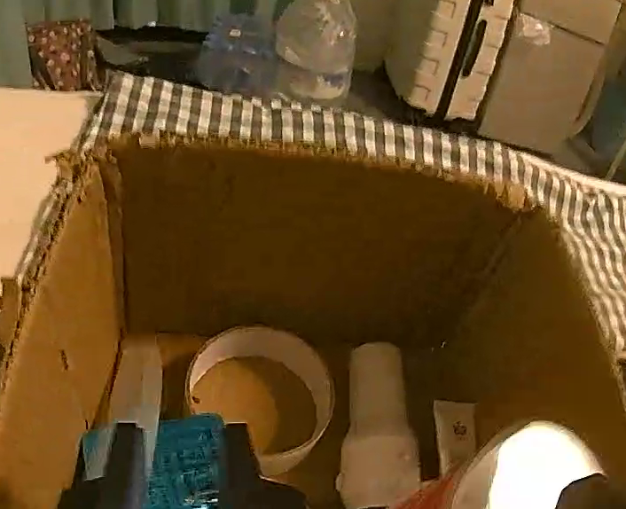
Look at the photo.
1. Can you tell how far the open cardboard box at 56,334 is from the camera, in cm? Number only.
17.6
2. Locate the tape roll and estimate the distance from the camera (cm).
257,395, 30.3 centimeters
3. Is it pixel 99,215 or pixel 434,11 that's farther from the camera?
pixel 434,11
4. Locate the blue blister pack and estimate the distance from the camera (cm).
188,507, 20.0 centimeters
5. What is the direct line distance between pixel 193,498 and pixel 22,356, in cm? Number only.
10.0
